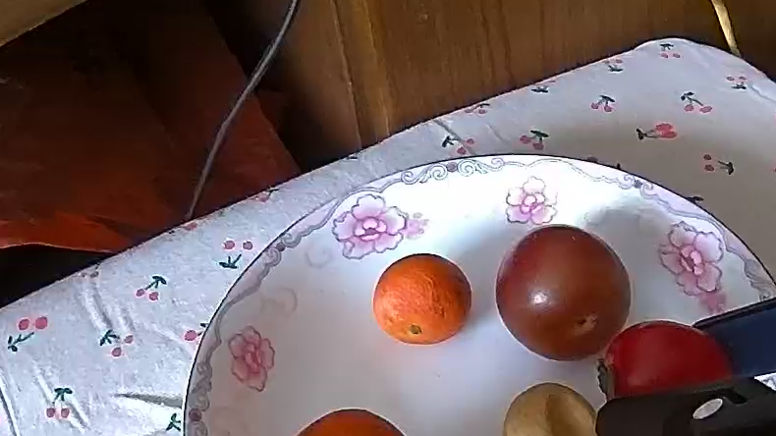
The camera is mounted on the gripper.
**Measure the width of the small orange seen at (422, 298) from the image.
Options: 0.8 centimetres | 1.5 centimetres | 3.0 centimetres | 6.0 centimetres**
3.0 centimetres

**distance from the small orange seen at (422, 298) to the flowered white plate seen at (297, 347)?
Options: 2.3 centimetres | 9.1 centimetres | 4.6 centimetres**
4.6 centimetres

